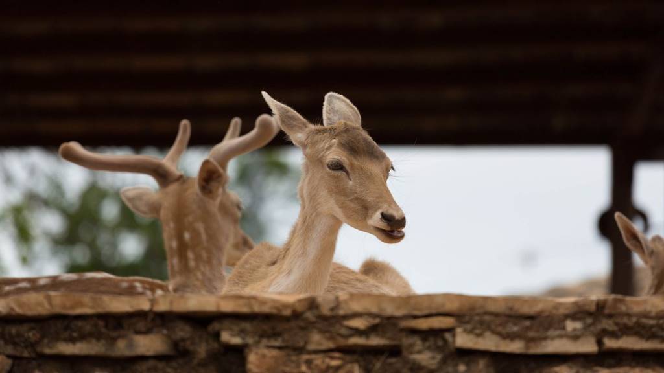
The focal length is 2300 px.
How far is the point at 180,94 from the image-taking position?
20719 mm

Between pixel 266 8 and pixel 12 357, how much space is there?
10.3 metres

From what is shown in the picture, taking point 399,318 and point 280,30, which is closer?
point 399,318

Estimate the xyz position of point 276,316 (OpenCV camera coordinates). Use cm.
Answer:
(-19, 44, 783)

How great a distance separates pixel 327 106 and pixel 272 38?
673cm

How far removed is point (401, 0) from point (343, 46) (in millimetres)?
1316

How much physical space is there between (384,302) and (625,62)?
11807mm

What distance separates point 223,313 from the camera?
7820 mm

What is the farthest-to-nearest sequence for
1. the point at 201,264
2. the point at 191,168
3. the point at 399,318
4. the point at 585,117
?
the point at 191,168 → the point at 585,117 → the point at 201,264 → the point at 399,318

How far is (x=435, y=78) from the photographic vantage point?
20.4m

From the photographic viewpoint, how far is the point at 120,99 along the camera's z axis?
20.8 meters

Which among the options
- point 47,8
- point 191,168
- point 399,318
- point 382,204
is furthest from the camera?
point 191,168

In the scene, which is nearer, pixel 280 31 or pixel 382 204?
pixel 382 204

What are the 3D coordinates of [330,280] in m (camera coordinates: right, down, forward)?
(-0.01, 0.52, 12.89)

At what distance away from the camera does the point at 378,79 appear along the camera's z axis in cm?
2042

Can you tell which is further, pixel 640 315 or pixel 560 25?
pixel 560 25

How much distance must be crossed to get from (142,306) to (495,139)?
14.1 meters

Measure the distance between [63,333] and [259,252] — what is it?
18.3 feet

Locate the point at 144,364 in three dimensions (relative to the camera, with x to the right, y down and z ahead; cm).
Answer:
(-64, 61, 789)

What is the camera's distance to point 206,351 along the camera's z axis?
7891 mm

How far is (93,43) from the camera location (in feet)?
63.9

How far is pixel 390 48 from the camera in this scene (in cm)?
1933

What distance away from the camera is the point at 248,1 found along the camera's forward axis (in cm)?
1809
